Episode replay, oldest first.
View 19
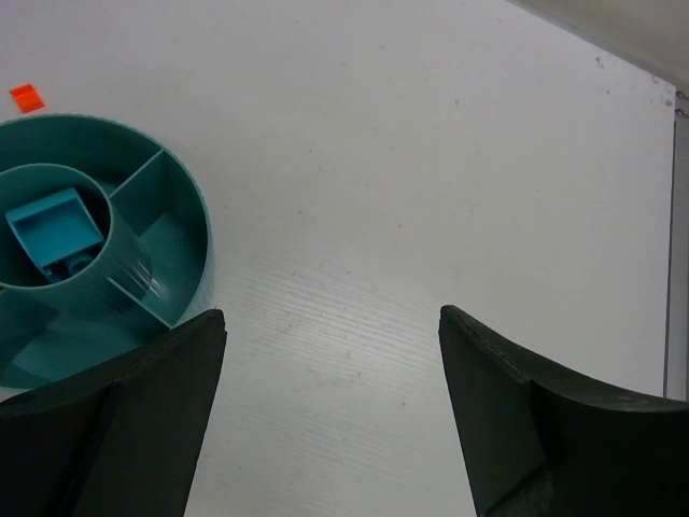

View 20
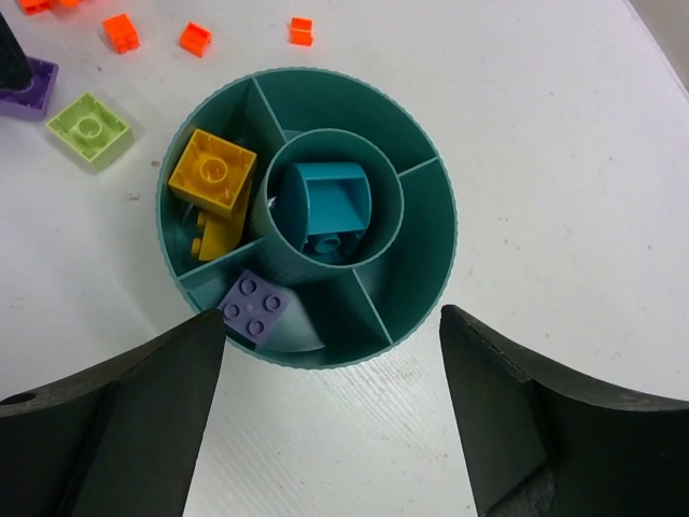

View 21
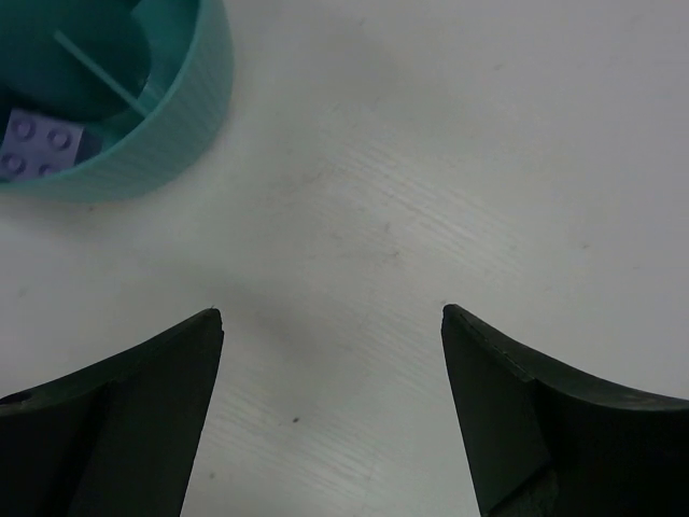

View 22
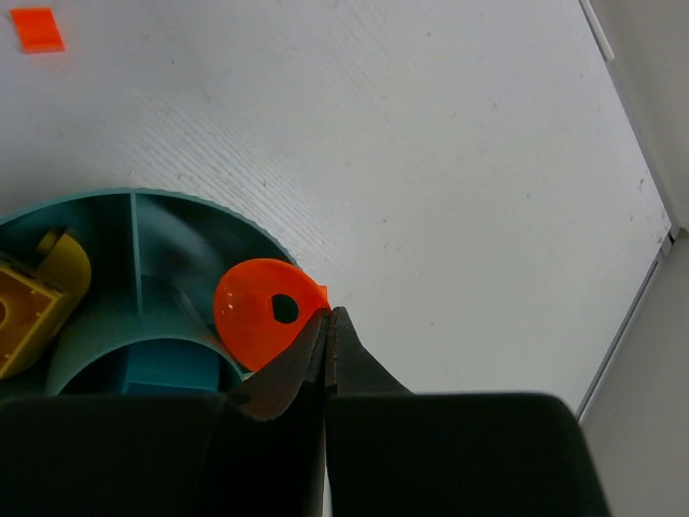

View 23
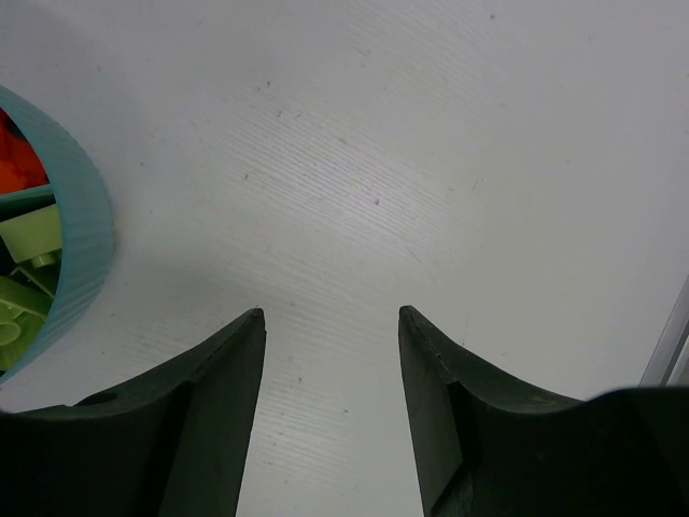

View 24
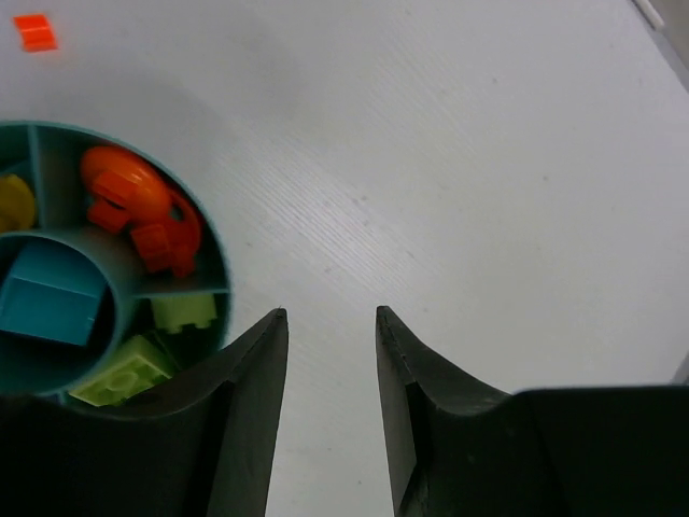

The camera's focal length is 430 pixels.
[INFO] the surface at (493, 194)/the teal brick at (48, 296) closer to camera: The teal brick at (48, 296)
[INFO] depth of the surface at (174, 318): 222mm
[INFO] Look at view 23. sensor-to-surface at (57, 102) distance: 235mm
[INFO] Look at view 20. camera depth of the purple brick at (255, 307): 234mm
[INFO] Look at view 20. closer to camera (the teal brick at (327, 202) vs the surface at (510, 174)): The teal brick at (327, 202)
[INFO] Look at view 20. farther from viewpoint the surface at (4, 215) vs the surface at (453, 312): The surface at (4, 215)
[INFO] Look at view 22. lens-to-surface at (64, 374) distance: 122mm
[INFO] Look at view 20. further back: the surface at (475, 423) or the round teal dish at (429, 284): The round teal dish at (429, 284)
